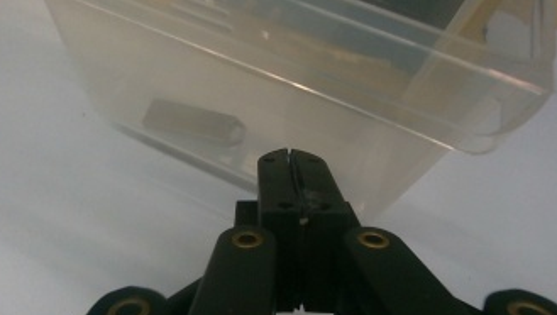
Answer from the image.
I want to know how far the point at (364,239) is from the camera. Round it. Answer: The depth is 7 centimeters.
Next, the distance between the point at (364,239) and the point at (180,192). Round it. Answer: ~10 centimeters
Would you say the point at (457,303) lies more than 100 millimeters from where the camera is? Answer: No
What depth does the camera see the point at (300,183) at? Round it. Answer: Looks like 9 centimeters.
